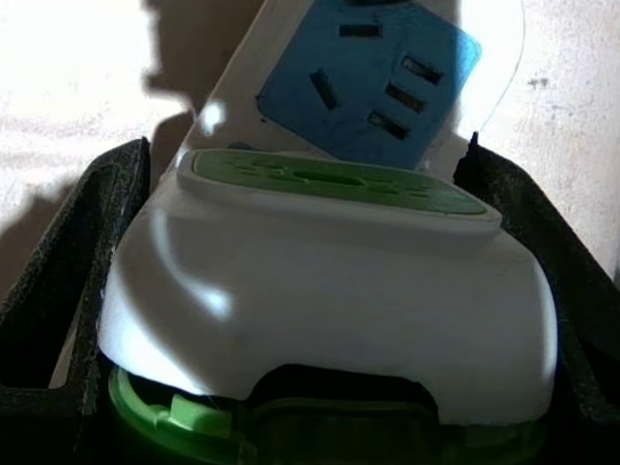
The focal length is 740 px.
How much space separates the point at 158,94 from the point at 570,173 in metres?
0.103

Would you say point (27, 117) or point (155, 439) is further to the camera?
point (27, 117)

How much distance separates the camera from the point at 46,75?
17.5 cm

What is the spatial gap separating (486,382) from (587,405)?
0.036 ft

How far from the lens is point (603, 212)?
192mm

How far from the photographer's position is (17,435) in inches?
2.92

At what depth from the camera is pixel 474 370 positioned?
3.17 inches

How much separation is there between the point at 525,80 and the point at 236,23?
7.1cm

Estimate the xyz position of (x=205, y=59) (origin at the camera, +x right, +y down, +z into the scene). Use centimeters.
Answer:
(-2.6, -4.2, 17.6)

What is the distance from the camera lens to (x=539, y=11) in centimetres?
18.0

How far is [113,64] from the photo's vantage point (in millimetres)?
176

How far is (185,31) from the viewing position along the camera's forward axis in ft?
0.575

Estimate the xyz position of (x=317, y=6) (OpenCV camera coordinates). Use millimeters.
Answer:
(1, -40, 128)

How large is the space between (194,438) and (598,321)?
0.170ft

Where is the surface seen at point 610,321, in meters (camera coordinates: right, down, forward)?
(0.036, 0.011, 0.094)

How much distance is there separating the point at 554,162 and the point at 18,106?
133 millimetres

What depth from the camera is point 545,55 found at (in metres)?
0.182

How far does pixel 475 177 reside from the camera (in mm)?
125
